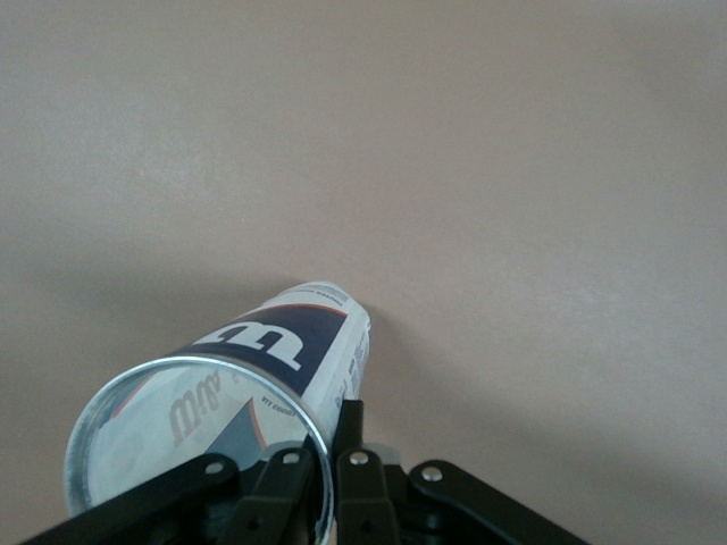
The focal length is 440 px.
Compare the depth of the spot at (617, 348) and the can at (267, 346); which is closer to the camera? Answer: the can at (267, 346)
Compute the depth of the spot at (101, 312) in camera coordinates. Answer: 35.9 cm
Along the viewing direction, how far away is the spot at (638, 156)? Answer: 36.4 cm
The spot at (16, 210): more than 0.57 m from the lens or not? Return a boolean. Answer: false
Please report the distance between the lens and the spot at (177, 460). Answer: 17.0 cm
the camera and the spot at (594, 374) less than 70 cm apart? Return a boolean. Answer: true
